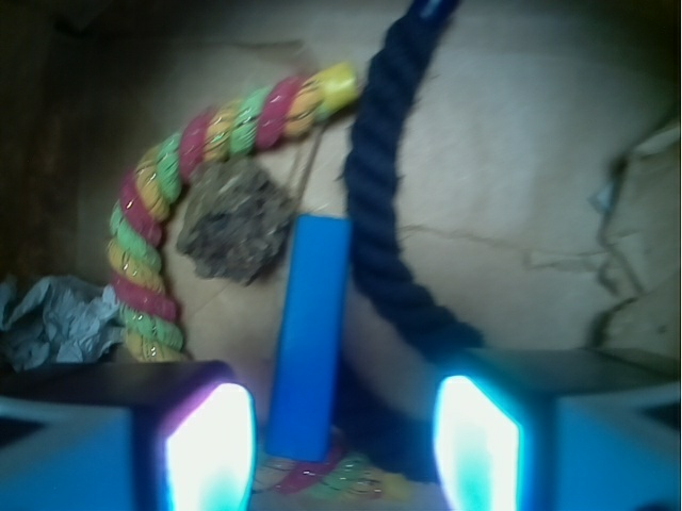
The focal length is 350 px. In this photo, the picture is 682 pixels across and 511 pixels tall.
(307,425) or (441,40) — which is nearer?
(307,425)

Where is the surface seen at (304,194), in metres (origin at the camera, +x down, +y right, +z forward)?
(-0.023, -0.007, 0.123)

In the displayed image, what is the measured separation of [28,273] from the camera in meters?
0.130

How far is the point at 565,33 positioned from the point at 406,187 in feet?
0.241

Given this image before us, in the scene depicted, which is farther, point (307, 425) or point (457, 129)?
point (457, 129)

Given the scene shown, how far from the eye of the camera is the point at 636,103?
0.344 ft

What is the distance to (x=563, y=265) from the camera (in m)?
0.114

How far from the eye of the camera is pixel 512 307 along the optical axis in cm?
11.7

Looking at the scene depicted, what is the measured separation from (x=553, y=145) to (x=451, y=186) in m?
0.036

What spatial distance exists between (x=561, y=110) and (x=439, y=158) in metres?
0.042

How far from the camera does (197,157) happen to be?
0.368ft

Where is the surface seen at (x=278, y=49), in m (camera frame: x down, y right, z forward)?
(-0.073, -0.016, 0.118)

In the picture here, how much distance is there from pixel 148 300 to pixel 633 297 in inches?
6.51

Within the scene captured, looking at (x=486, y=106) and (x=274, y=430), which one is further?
(x=486, y=106)

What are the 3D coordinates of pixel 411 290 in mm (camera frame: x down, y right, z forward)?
(9, 28, 112)

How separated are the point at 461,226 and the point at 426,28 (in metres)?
0.064

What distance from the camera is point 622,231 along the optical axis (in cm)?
10.8

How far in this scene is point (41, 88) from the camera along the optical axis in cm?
11.5

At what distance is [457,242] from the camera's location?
11.8 centimetres

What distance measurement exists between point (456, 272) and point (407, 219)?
0.024 m

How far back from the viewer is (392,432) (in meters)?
0.116
